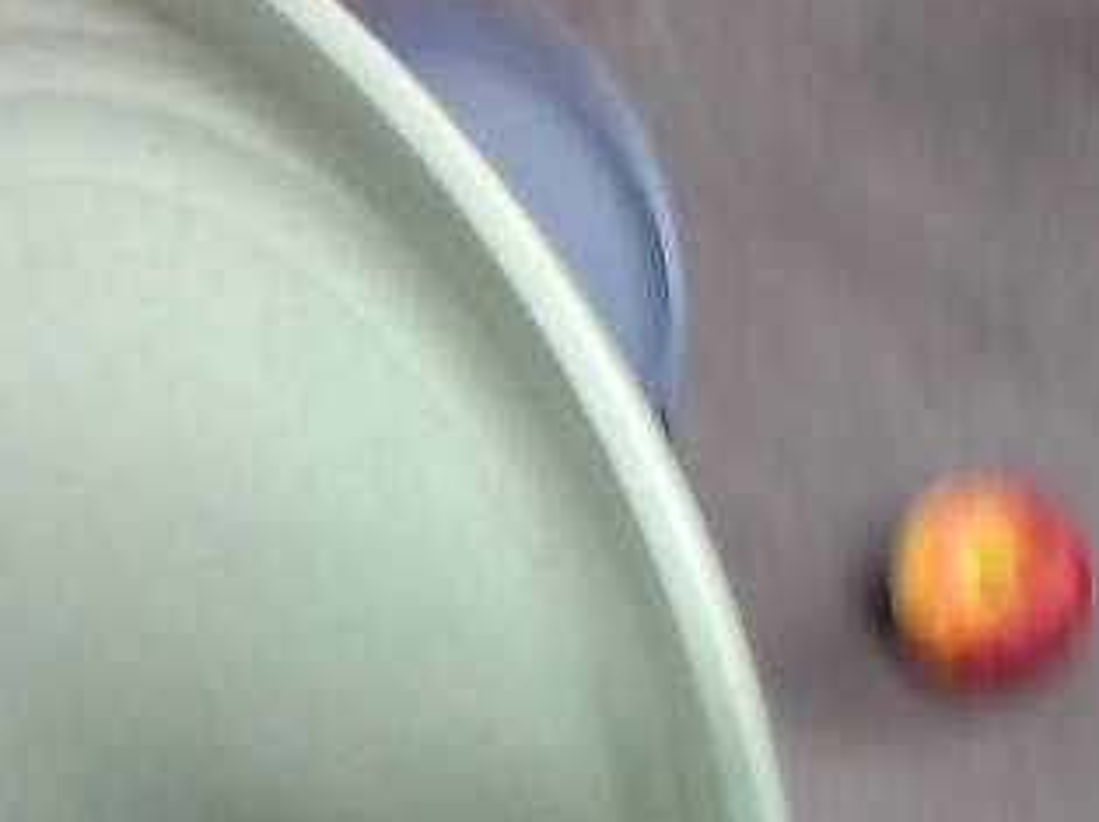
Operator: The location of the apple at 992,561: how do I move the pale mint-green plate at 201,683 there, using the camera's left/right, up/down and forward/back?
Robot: Right by 13.7 cm, up by 2.5 cm and forward by 42.9 cm.
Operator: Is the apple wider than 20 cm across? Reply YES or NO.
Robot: NO.
